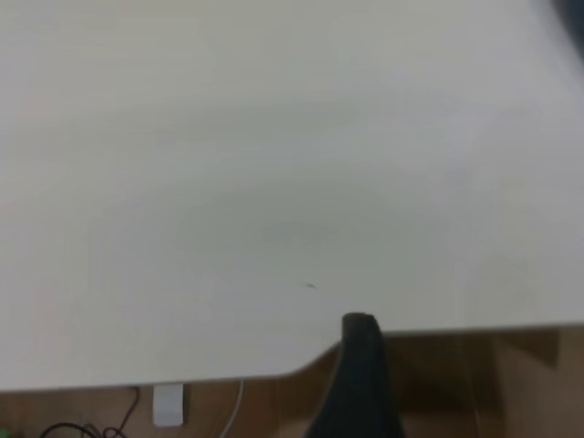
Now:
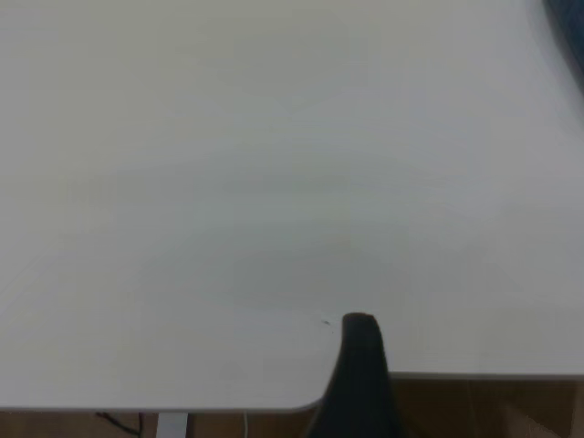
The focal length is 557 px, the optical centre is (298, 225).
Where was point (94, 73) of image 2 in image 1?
[42, 29]
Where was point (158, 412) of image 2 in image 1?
[143, 386]
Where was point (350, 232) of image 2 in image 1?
[328, 189]
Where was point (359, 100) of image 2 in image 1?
[330, 45]
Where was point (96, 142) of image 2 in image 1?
[51, 107]
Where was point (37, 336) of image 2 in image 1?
[10, 318]
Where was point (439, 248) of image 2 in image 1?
[419, 200]
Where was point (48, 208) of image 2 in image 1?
[8, 182]
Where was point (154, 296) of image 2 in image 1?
[128, 268]
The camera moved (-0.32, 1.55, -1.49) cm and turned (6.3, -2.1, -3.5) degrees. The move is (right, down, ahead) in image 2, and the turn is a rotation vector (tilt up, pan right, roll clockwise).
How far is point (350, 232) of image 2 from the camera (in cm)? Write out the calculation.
Same point in image 1: (328, 189)
Lens distortion: small
Without the rotation = (328, 189) rotated by (-6.3, 2.1, 3.5) degrees = (349, 253)
Shift in y = 253 − 232 = 21 px
Pixels from centre = 253 − 225 = 28 px
Depth = (focal length × move down − pixels from centre × move ahead) ÷ shift = (557 × 1.55 − 28 × (-1.49)) ÷ 21 = (863.35 − (-41.72)) ÷ 21 = 905.07 ÷ 21 = 43.1 cm
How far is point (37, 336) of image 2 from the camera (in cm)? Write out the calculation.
Same point in image 1: (10, 318)
Lens distortion: small
Without the rotation = (10, 318) rotated by (-6.3, 2.1, 3.5) degrees = (22, 363)
Shift in y = 363 − 336 = 27 px
Pixels from centre = 363 − 225 = 138 px
Depth = (focal length × move down − pixels from centre × move ahead) ÷ shift = (557 × 1.55 − 138 × (-1.49)) ÷ 27 = (863.35 − (-205.62)) ÷ 27 = 1068.97 ÷ 27 = 39.6 cm
